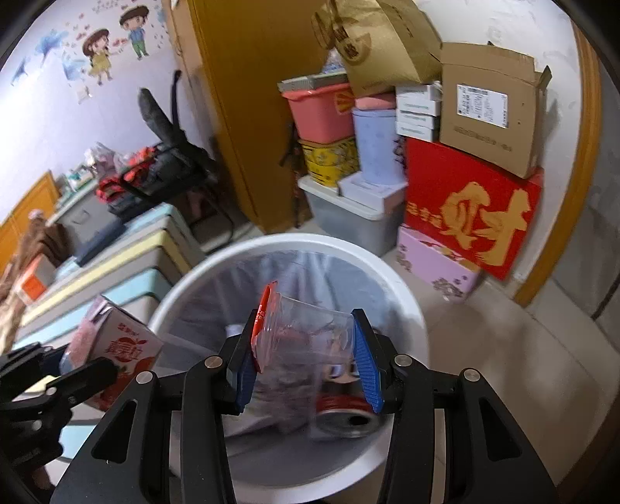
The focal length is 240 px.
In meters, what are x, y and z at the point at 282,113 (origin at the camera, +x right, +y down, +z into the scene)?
(-0.078, -0.540, 0.782)

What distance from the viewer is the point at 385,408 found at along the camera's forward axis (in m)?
0.061

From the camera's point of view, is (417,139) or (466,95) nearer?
(466,95)

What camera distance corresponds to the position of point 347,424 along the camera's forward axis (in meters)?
0.131

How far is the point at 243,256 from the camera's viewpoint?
249 millimetres

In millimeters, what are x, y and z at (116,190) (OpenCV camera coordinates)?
(-732, -260, 697)

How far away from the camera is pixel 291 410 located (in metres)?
0.161

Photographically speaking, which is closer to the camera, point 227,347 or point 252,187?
point 227,347

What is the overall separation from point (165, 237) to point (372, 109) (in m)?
0.634

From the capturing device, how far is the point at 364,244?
873 mm

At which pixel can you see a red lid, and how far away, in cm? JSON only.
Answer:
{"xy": [261, 317], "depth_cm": 9.2}

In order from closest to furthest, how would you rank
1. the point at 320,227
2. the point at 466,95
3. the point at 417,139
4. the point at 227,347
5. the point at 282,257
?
the point at 227,347, the point at 282,257, the point at 466,95, the point at 417,139, the point at 320,227

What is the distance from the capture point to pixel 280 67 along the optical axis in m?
0.664

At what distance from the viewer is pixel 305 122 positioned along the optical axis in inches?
29.04

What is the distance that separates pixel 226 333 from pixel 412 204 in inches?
25.42

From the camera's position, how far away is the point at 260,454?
0.138 meters

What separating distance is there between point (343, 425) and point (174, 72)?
41.01 inches

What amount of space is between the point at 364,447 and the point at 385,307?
0.378 feet
